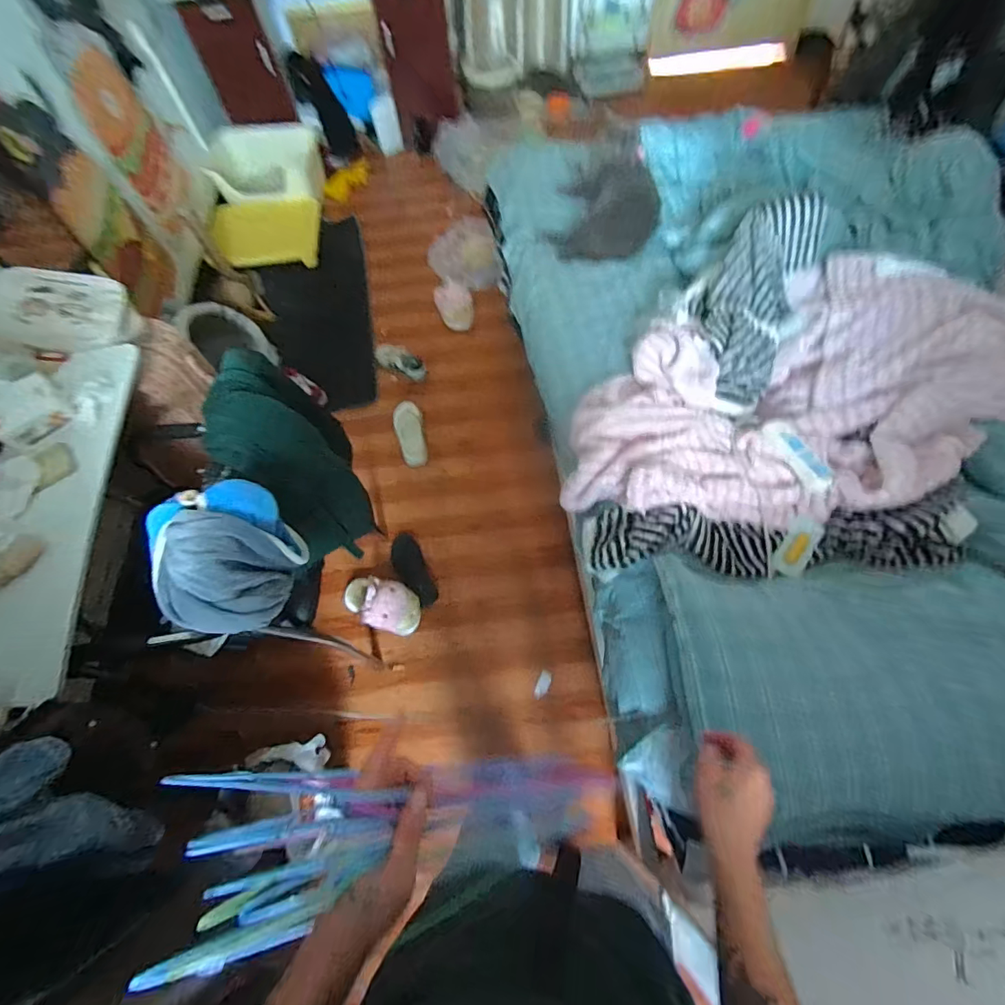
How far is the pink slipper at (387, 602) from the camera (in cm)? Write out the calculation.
Edges: (343, 595), (422, 615)
Physical size across the line of sight: about 23.5 cm
Apparent size = sqrt((422 - 343)^2 + (615 - 595)^2) = 81 px
Focal length: about 470 px
Depth = focal length * physical size / apparent size = 470 * 23.5 / 81 = 136.4 cm
